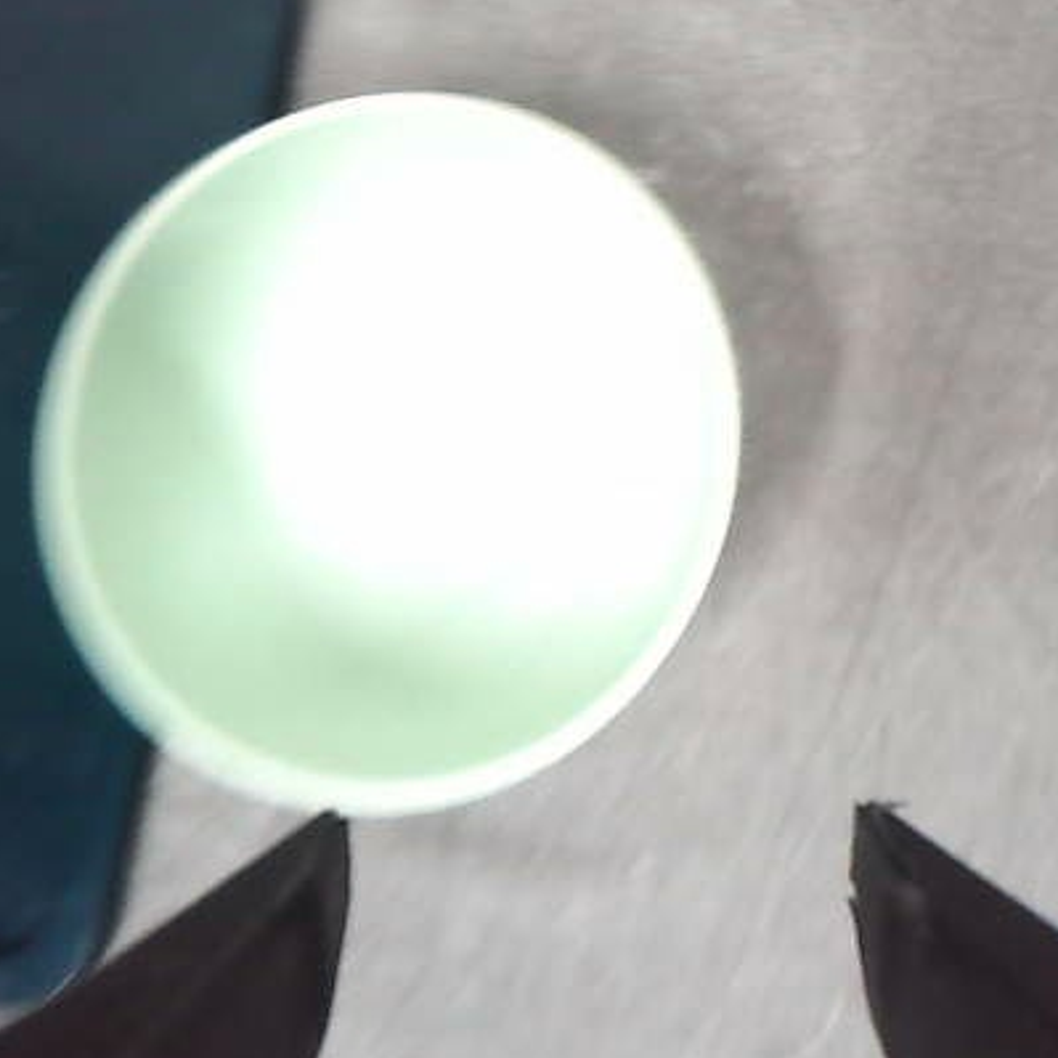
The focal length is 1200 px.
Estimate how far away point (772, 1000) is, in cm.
26.6
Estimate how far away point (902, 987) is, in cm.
10.7
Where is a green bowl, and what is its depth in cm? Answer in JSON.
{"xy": [388, 422], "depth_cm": 29.0}
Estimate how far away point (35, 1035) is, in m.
0.08
